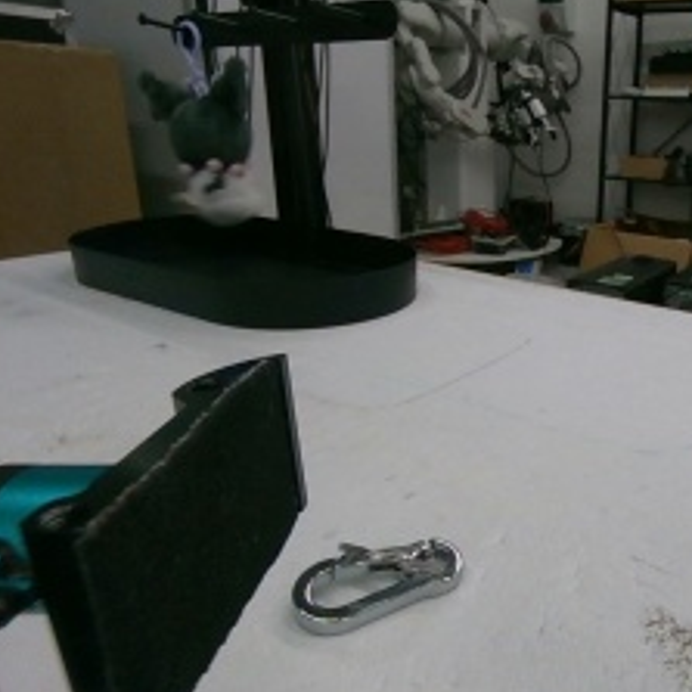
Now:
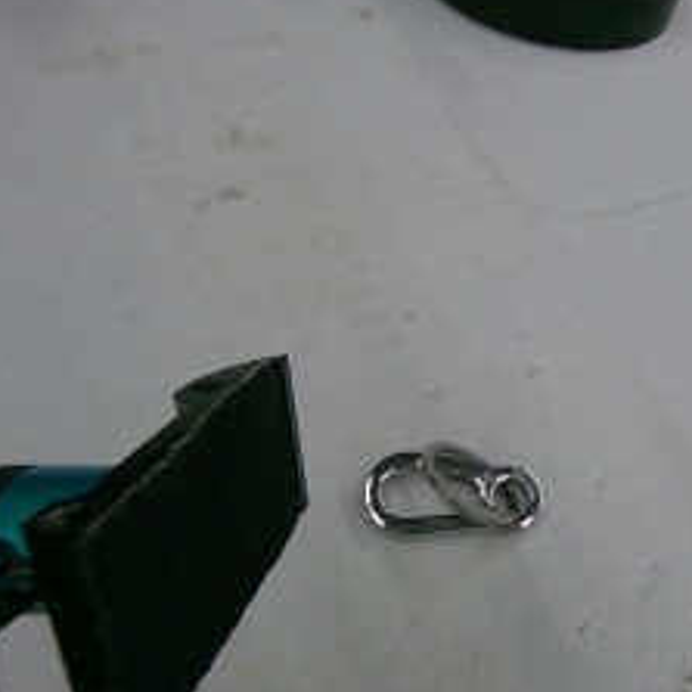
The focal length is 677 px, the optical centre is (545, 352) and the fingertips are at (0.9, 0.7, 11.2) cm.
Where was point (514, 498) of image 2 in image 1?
[435, 563]
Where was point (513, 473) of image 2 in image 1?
[427, 544]
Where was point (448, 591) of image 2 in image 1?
[407, 650]
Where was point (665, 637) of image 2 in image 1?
[614, 607]
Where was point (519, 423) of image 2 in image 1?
[414, 527]
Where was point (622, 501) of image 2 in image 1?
[528, 541]
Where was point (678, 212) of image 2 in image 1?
[479, 380]
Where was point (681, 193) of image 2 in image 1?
[476, 370]
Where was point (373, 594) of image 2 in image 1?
[336, 678]
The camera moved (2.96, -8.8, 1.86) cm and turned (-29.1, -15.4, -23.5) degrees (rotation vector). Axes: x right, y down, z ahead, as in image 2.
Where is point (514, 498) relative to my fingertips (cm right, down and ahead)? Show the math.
Match in image 1: (435, 563)
Lens distortion: small
Without the rotation = (435, 563) rotated by (29.1, 15.4, 23.5) degrees = (615, 195)
Shift in y = 195 - 498 = -303 px
Pixels from centre = 195 - 352 = -157 px
Depth = (focal length × move down - pixels from centre × move ahead) / shift = (677 × (-8.8) - (-157) × 1.86) / (-303) = (-5957.6 - (-292.02)) / (-303) = -5665.58 / (-303) = 18.7 cm
Right of the camera = (x - centre x) × depth / focal length = (514 - 545) × 18.7 / 677 = -0.9 cm
Down from the camera = (y - centre y) × depth / focal length = (498 - 352) × 18.7 / 677 = 4.0 cm
Offset = (right, down, depth) - fingertips = (-0.9, 4.0, 18.7) - (0.9, 0.7, 11.2) = (-1.8, 3.3, 7.5) cm
Between the fingers? no
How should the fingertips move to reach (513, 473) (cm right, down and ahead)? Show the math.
Match in image 1: (427, 544)
Lens distortion: small
Without the rotation = (427, 544) rotated by (29.1, 15.4, 23.5) degrees = (615, 175)
Shift in y = 175 - 473 = -298 px
Pixels from centre = 175 - 352 = -177 px
Depth = (focal length × move down - pixels from centre × move ahead) / shift = (677 × (-8.8) - (-177) × 1.86) / (-298) = (-5957.6 - (-329.22)) / (-298) = -5628.38 / (-298) = 18.9 cm
Right of the camera = (x - centre x) × depth / focal length = (513 - 545) × 18.9 / 677 = -0.9 cm
Down from the camera = (y - centre y) × depth / focal length = (473 - 352) × 18.9 / 677 = 3.4 cm
Offset = (right, down, depth) - fingertips = (-0.9, 3.4, 18.9) - (0.9, 0.7, 11.2) = (-1.8, 2.7, 7.7) cm
Between the fingers? no
